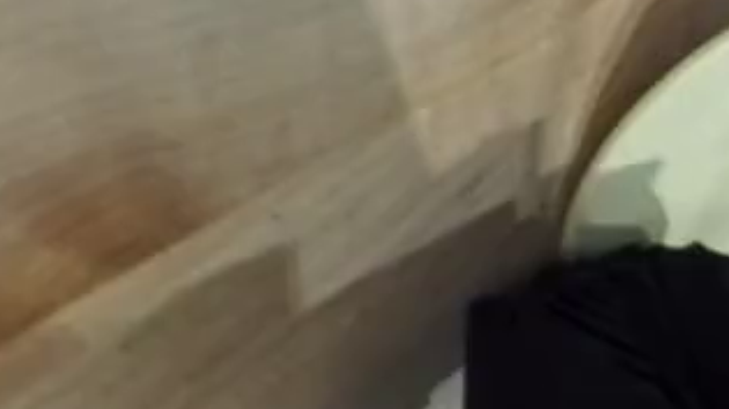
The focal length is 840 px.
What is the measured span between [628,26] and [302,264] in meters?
0.087

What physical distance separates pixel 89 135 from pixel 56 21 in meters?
0.013

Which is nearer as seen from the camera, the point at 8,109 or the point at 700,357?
the point at 8,109

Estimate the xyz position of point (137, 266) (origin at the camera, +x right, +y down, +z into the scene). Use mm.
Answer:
(-28, 8, 109)

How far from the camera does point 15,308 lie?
0.326 feet

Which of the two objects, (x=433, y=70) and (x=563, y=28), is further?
(x=563, y=28)

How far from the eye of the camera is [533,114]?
0.158m

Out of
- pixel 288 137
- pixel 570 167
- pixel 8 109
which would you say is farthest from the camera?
pixel 570 167

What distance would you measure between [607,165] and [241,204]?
9.7 centimetres

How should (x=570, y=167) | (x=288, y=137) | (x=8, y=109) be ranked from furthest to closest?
(x=570, y=167) → (x=288, y=137) → (x=8, y=109)

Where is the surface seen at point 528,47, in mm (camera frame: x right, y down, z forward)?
(29, -28, 147)

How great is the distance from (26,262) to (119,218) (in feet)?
0.037

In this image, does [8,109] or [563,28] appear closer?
[8,109]

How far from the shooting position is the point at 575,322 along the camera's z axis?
15.8 centimetres

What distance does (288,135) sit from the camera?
0.383 ft

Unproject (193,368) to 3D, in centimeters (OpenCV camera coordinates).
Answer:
(-2.4, 2.4, 12.4)

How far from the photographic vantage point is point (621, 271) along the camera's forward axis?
172 millimetres

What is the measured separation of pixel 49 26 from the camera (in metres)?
0.088

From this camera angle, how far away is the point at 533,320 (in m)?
0.159

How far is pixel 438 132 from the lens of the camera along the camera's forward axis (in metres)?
0.140

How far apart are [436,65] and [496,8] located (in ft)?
0.050

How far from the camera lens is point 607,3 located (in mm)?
159

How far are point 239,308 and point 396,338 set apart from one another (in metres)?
0.043
